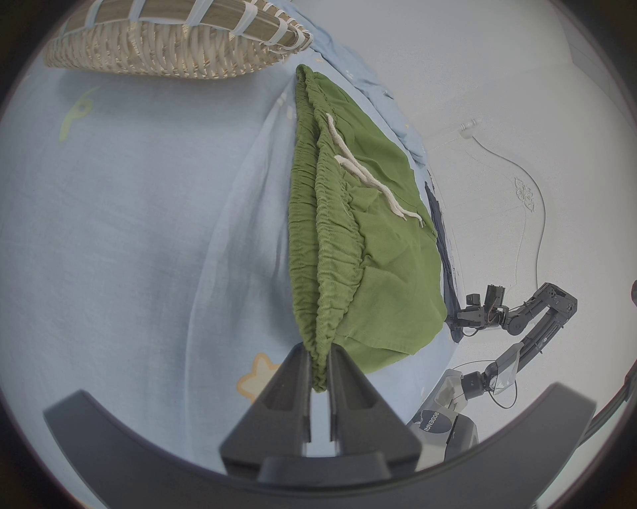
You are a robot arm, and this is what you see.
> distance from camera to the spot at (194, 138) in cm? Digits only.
8.4
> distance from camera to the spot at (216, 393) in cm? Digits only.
6.4
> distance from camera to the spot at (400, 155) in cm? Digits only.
25.3
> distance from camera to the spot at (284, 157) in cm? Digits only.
13.5
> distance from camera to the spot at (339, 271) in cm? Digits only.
9.3
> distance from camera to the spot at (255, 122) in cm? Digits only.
12.0
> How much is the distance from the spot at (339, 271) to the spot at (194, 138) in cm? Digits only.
12.7
